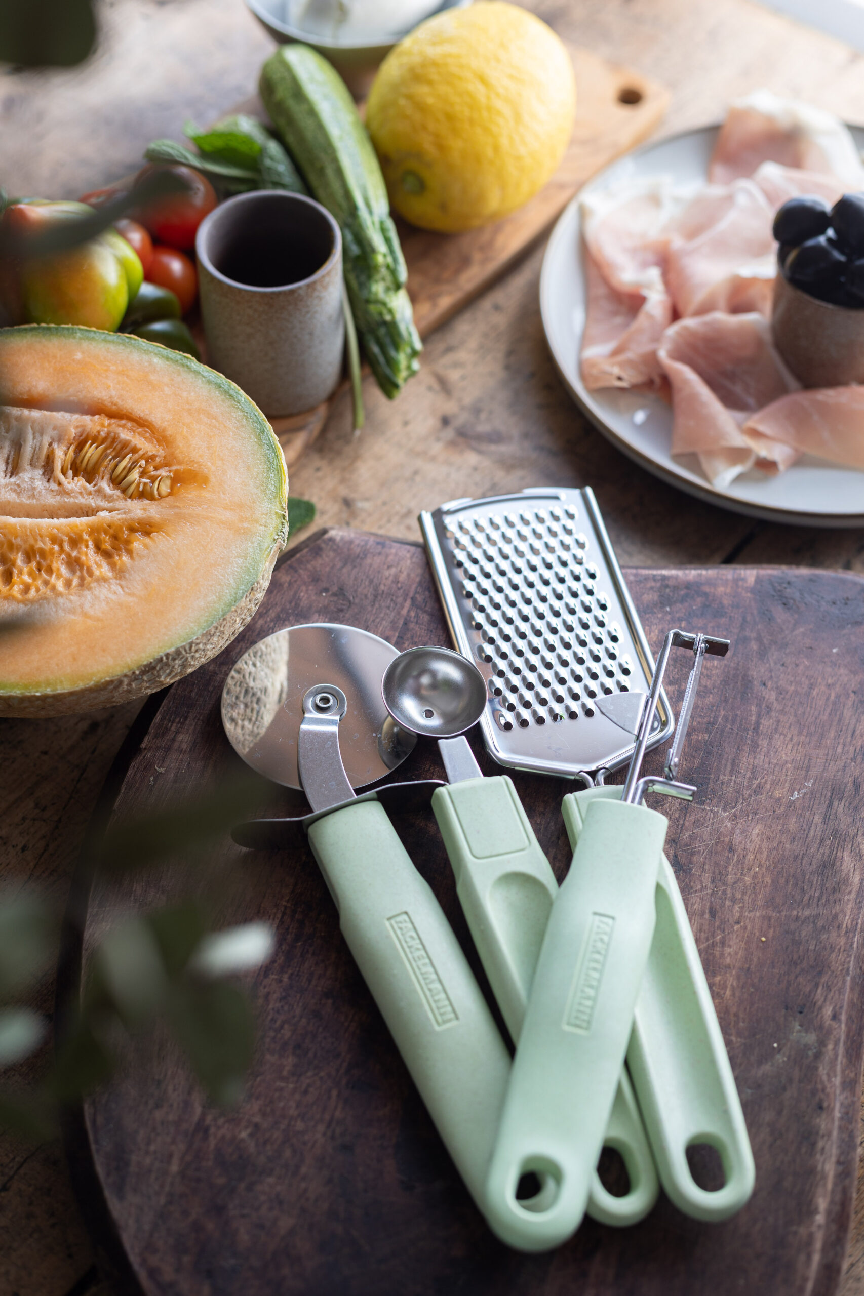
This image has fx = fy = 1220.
depth to the green tomato near (75, 288): 45.5 cm
the pizza cutter near (367, 863) depth: 36.2 cm
the ceramic cup near (273, 298) - width: 5.6 cm
the pizza cutter near (367, 863) longest visible dimension: 18.2 cm
true length of the ceramic cup near (273, 298): 9.1 cm
width of the prosciutto slice near (724, 392): 7.3 cm
